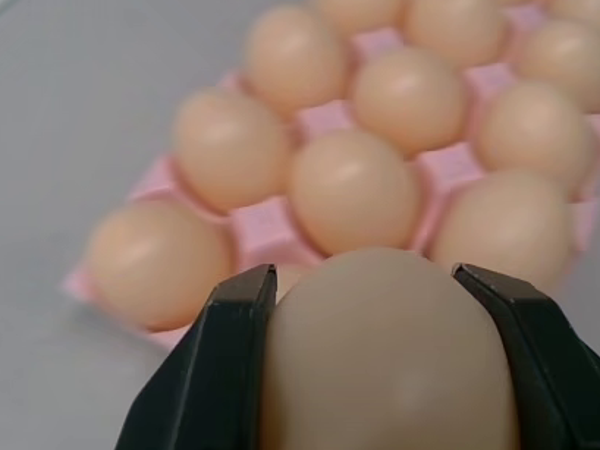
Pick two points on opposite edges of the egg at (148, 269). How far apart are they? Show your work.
Actual span ≈ 3.7 cm
Opposite edges: (113, 313), (194, 212)
Span in the image = sqrt((194 - 113)^2 + (313 - 212)^2) = 129 px
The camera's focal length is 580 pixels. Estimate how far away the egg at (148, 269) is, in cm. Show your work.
Distance = focal length * actual span / span in the image = 580 * 3.7 / 129 = 16.6 cm
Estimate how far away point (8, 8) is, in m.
0.267
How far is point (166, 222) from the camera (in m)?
0.162
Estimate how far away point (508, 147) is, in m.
0.178
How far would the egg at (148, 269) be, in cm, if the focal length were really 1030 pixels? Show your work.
Distance = focal length * actual span / span in the image = 1030 * 3.7 / 129 = 29.5 cm
